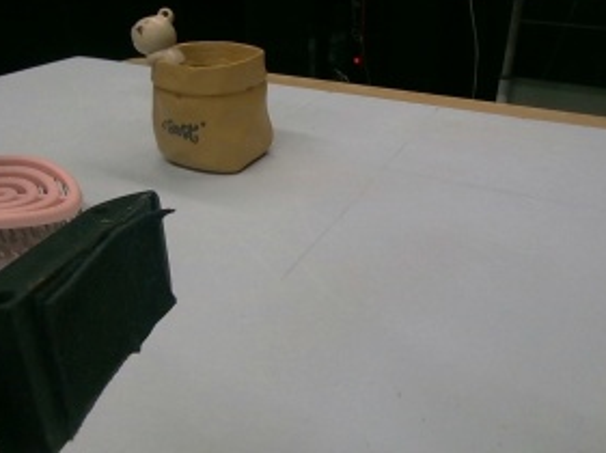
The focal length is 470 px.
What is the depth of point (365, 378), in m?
0.180
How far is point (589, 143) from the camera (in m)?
0.376
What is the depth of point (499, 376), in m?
0.180
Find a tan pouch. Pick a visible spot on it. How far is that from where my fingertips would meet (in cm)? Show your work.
Where the fingertips would meet: at (393, 230), depth ≈ 11.2 cm
Tan pouch: at (212, 106), depth ≈ 30.5 cm
Ahead = object depth - fingertip depth = 30.5 - 11.2 = 19.3 cm
Right of the fingertips ≈ -10.3 cm
Down from the fingertips ≈ -6.6 cm
Straight-line distance = sqrt(ahead^2 + right^2 + down^2) = sqrt(19.3^2 + (-10.3)^2 + (-6.6)^2) = 22.9 cm
